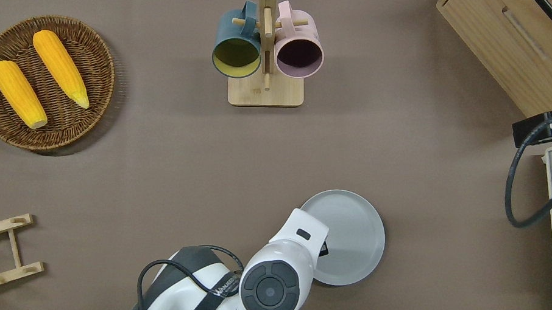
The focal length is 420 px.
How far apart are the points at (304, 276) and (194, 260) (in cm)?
14.6
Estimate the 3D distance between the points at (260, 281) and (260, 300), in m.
0.021
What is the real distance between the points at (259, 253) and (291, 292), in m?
0.065
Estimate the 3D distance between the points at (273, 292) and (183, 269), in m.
0.127
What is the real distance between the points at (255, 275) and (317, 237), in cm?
16.5
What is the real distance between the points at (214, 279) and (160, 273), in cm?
6.8
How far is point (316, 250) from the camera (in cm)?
62.9
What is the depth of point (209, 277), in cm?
54.3
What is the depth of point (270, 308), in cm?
48.3
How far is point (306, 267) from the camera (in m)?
0.540
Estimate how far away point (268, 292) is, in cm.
48.8
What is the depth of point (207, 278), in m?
0.541
